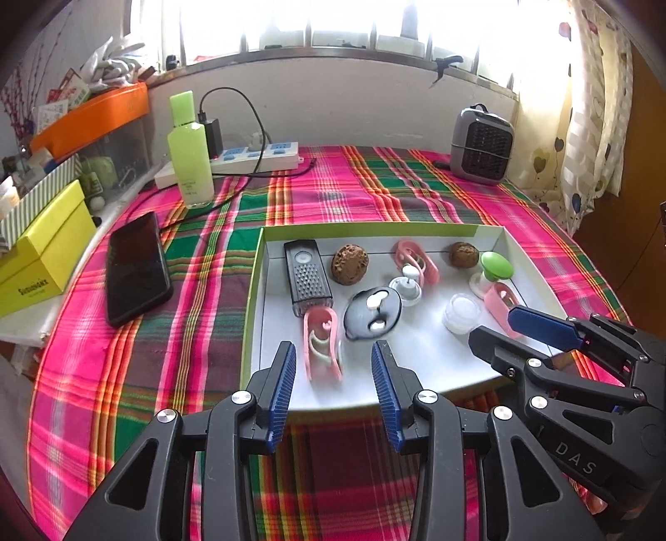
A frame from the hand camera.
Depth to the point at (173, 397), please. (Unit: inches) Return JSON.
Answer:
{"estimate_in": 5.3}
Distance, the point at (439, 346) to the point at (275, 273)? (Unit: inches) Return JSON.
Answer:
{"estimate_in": 5.5}
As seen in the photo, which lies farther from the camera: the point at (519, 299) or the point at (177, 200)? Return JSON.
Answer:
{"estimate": "point at (177, 200)"}
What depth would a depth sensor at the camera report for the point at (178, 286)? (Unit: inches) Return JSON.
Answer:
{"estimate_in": 7.9}
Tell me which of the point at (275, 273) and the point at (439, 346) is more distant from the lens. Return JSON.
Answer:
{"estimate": "point at (275, 273)"}
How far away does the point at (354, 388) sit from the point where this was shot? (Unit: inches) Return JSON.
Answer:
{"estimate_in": 5.8}
